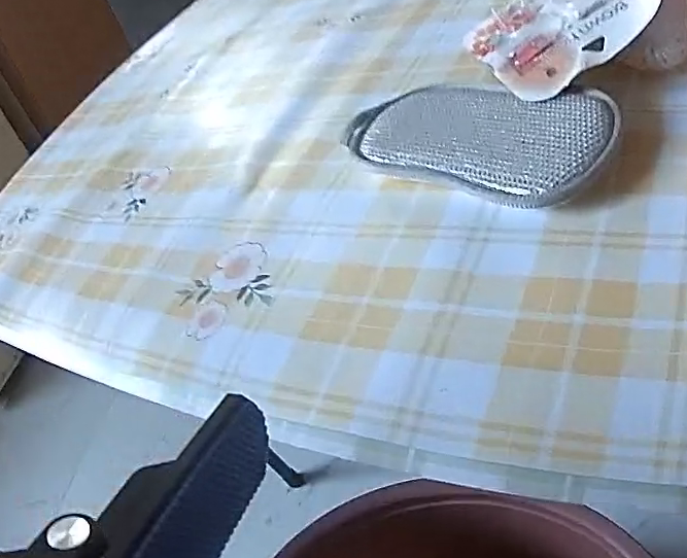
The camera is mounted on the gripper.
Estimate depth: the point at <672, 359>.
22.0 centimeters.

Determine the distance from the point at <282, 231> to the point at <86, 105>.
49.6 centimeters.

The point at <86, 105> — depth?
73.5 centimeters.

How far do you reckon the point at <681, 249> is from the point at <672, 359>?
5.9 centimeters.

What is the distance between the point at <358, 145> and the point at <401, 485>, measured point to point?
20.0 centimeters.

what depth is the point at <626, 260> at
26.0 centimeters.

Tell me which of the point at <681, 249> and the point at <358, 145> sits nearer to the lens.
The point at <681, 249>.

